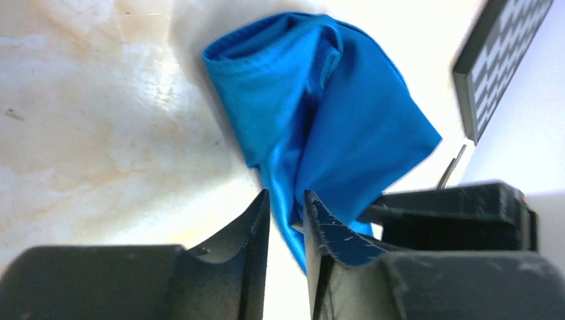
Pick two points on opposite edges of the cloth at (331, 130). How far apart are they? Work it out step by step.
Real size ≈ 12.0 cm
Edge pixels: (271, 17), (370, 202)
Apparent size = √((370 − 271)² + (202 − 17)²) = 210 px
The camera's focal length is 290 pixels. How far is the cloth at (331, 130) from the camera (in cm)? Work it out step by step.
Distance = focal length × real size / apparent size = 290 × 12.0 / 210 = 16.6 cm
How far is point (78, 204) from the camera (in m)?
0.107
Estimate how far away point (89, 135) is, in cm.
10.1
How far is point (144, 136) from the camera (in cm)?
11.5
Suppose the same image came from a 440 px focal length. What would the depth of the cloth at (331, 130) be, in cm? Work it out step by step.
Distance = focal length × real size / apparent size = 440 × 12.0 / 210 = 25.1 cm
